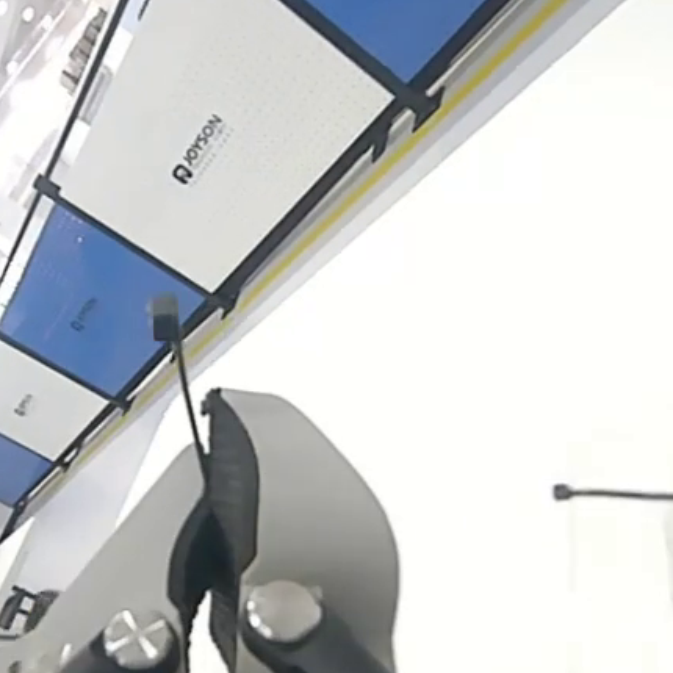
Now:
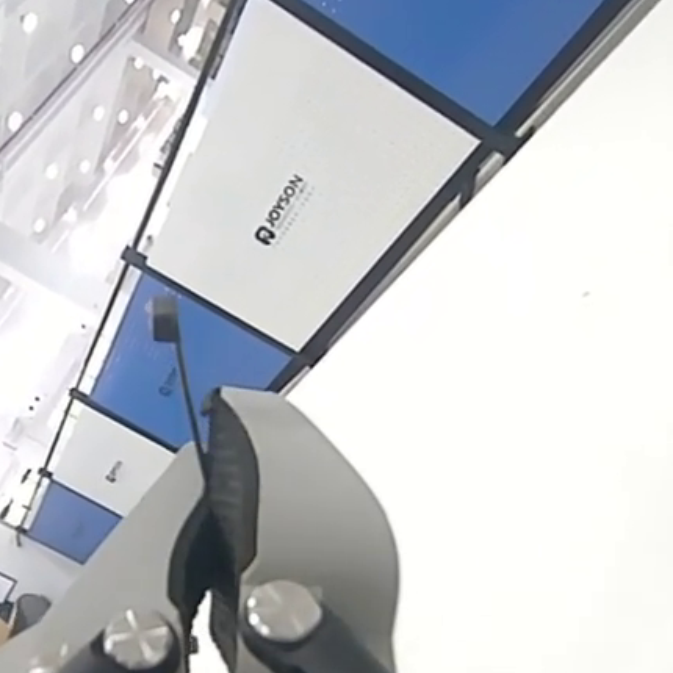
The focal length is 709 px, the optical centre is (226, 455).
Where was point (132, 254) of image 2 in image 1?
[44, 182]
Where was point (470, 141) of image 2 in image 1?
[384, 96]
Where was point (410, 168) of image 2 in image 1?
[327, 118]
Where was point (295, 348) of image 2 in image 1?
[209, 289]
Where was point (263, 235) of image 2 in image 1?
[181, 173]
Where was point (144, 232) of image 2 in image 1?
[59, 159]
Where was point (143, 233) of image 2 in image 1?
[57, 160]
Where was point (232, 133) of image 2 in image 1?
[150, 65]
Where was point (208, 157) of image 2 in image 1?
[127, 85]
